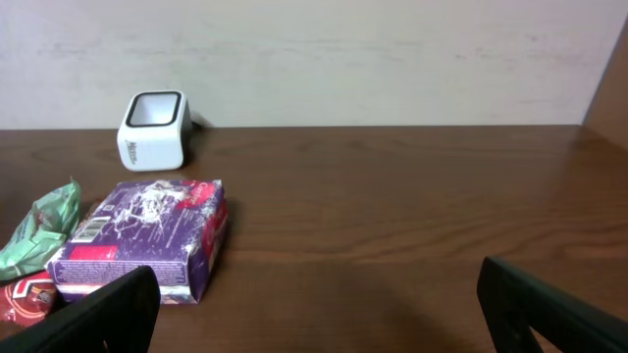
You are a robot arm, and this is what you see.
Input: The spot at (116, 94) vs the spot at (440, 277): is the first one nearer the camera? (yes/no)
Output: No.
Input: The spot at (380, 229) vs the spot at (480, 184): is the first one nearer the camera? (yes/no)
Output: Yes.
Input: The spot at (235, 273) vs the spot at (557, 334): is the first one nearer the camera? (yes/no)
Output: No.
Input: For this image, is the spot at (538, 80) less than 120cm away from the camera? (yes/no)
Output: Yes.
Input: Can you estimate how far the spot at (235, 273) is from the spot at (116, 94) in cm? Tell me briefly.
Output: 46cm
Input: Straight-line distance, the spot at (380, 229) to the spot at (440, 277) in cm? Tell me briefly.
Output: Straight line: 8cm.
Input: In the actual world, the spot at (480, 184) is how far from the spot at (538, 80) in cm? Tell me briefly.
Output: Around 30cm, point to point.
